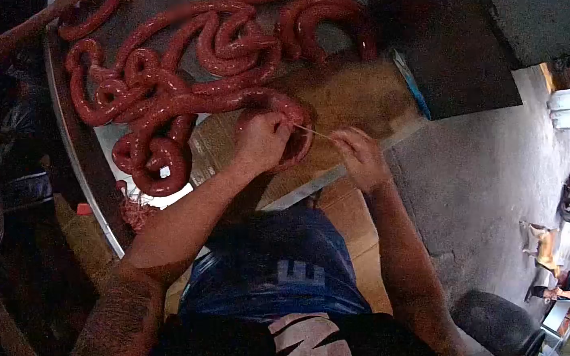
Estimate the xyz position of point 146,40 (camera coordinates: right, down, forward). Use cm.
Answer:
(-34.4, -34.8, 47.5)

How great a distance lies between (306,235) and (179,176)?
0.30 metres

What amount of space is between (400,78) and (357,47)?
0.14m

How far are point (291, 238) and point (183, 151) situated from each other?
29.9 cm

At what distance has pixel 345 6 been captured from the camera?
1.700ft

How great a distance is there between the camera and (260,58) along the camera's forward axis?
0.50 metres

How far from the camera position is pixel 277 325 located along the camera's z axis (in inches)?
8.82

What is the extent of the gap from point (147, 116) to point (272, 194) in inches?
12.66

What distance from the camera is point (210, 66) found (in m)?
0.49

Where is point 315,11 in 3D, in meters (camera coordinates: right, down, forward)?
(0.074, -0.417, 0.511)

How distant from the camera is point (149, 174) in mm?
479

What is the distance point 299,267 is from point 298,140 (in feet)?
0.83

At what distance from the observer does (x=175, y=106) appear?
0.47 metres

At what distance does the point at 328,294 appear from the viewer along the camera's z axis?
0.29m

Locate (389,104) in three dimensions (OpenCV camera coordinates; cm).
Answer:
(25.3, -18.4, 55.0)

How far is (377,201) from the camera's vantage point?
0.39m

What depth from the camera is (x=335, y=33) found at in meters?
0.52
